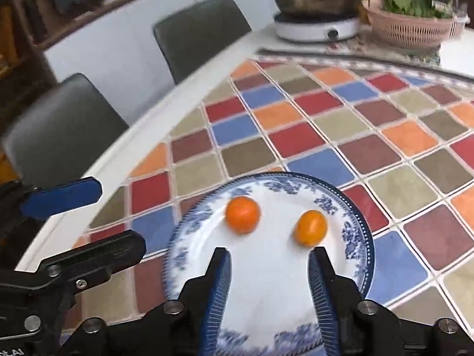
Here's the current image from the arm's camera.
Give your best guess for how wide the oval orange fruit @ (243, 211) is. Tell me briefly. Maybe 3.8 cm.
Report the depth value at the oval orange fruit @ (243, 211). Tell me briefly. 29.2 cm, roughly.
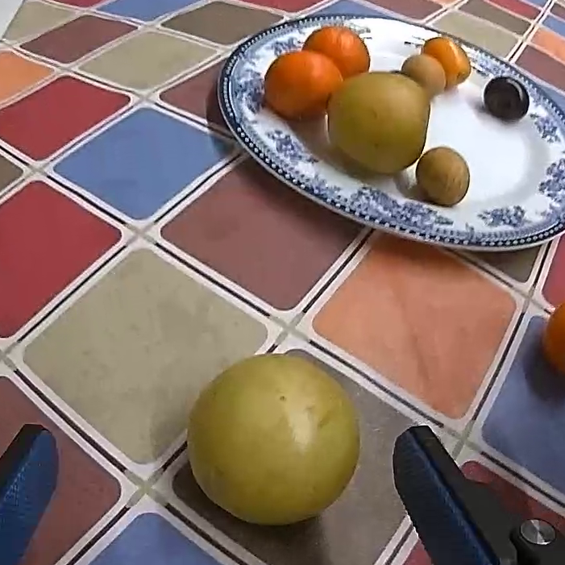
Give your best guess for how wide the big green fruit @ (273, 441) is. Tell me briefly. Maybe 4.7 cm.
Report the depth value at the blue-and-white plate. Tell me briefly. 23.1 cm, roughly.
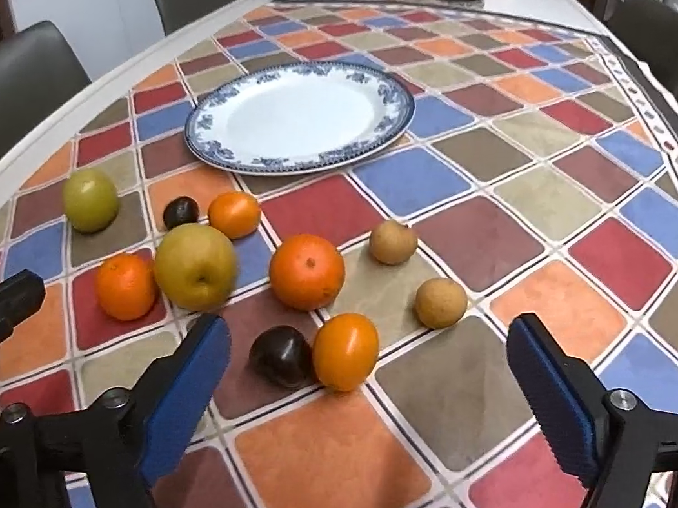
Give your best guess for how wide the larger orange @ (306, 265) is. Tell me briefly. Maybe 4.0 cm.
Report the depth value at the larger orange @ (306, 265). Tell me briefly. 19.9 cm, roughly.
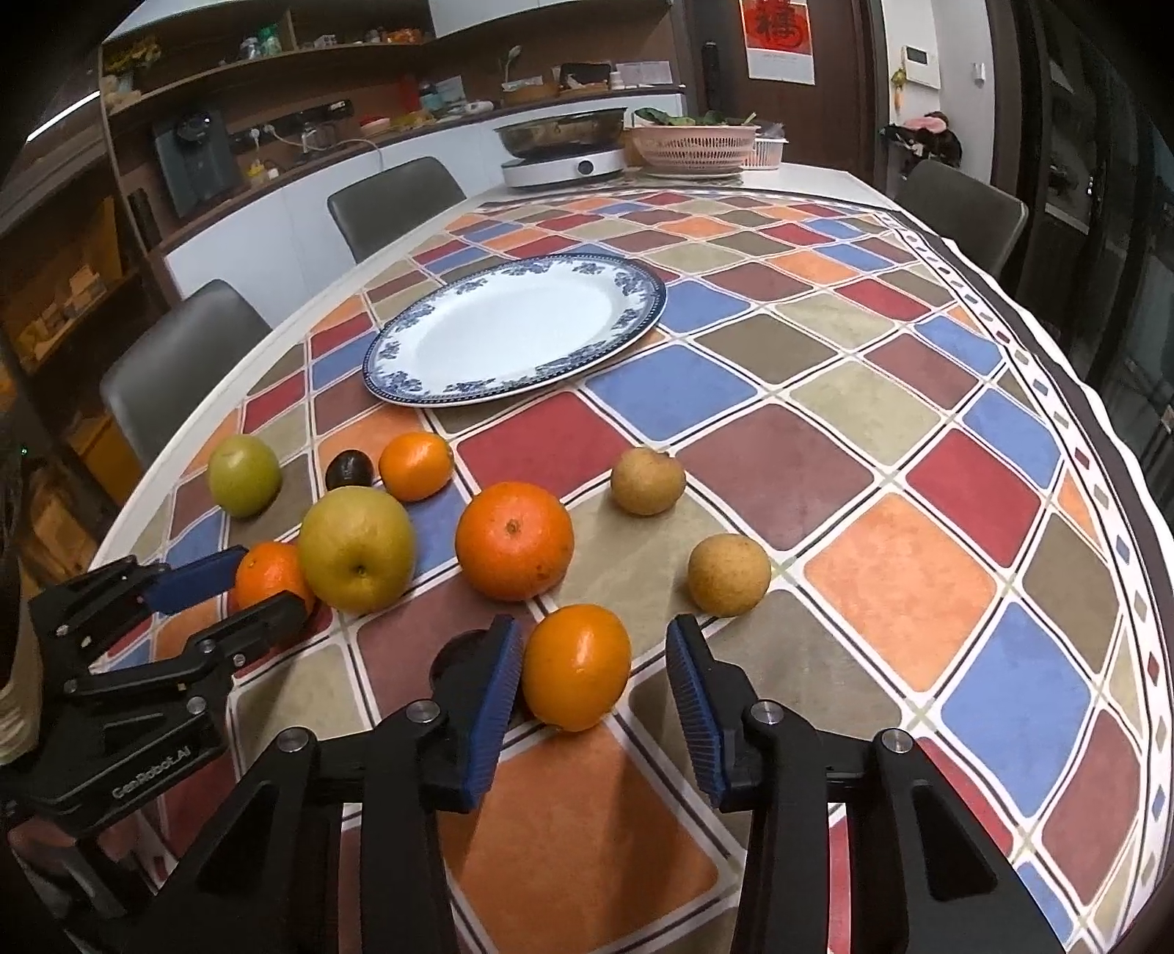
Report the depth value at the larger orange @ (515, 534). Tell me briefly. 14.2 cm, roughly.
